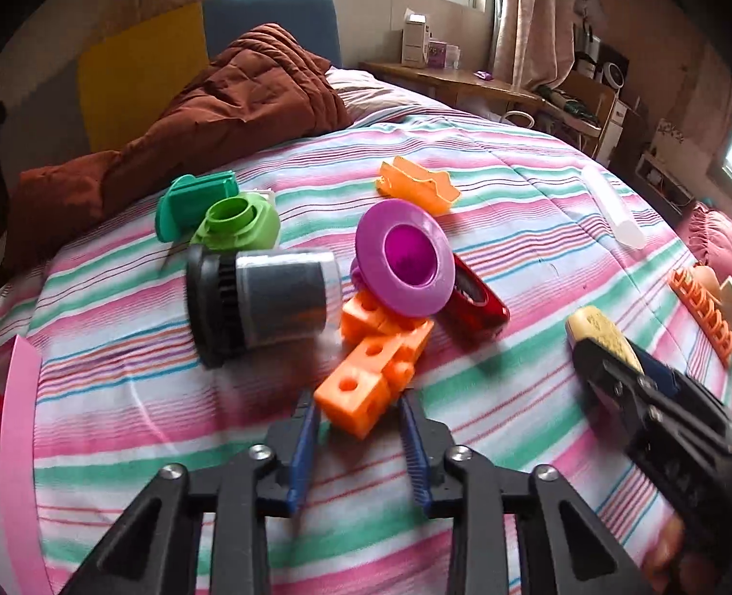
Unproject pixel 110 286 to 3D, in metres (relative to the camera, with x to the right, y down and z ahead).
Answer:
(-0.193, -0.013, 0.163)

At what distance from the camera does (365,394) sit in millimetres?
102

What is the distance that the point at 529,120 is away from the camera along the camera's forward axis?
715mm

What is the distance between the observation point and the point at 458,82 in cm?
63.8

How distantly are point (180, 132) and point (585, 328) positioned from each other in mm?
375

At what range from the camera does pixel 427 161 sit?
0.278 meters

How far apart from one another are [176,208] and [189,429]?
16.1cm

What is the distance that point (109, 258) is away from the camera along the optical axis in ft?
0.599

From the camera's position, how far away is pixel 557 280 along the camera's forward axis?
0.183m

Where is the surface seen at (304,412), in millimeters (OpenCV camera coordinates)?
(-22, 41, 98)

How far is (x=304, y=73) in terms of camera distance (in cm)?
32.2

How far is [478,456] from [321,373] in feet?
0.270

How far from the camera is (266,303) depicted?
110 millimetres

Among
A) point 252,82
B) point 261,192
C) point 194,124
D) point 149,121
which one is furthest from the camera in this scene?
point 149,121

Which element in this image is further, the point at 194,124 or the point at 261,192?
the point at 194,124

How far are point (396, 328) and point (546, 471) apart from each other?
8.3 cm

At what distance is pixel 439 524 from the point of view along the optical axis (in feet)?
0.291

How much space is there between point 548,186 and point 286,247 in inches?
11.83

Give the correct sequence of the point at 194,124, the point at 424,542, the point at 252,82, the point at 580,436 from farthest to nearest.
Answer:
the point at 252,82 > the point at 194,124 > the point at 580,436 > the point at 424,542

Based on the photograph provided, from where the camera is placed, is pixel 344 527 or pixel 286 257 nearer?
pixel 344 527

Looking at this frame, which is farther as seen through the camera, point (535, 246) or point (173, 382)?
point (535, 246)

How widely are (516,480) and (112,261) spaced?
0.969 feet

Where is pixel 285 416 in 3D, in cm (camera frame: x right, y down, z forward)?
(-3.5, 5.2, 11.8)
